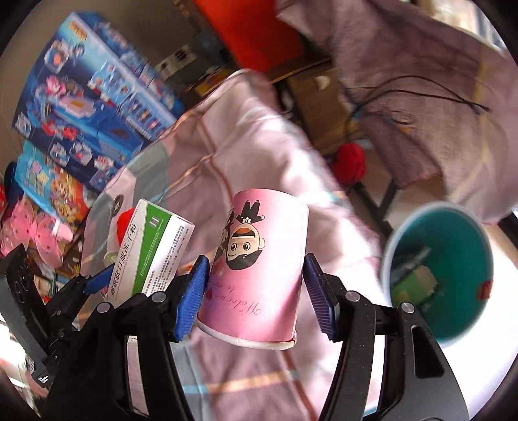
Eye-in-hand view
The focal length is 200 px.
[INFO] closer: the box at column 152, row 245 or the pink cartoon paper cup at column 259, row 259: The pink cartoon paper cup
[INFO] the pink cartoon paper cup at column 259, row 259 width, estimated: 0.05 metres
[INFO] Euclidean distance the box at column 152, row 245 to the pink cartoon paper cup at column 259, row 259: 0.11 metres
